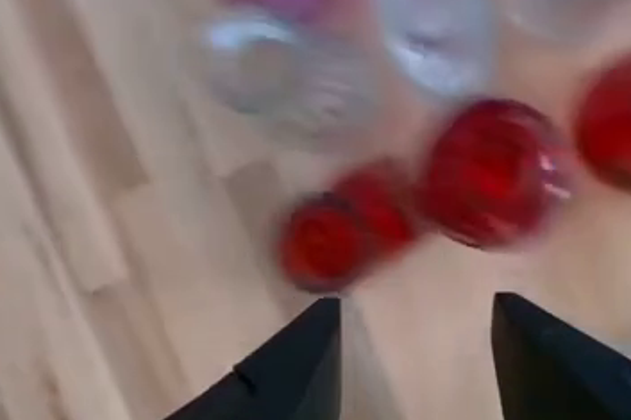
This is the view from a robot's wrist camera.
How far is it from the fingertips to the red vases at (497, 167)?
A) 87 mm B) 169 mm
A) 87 mm
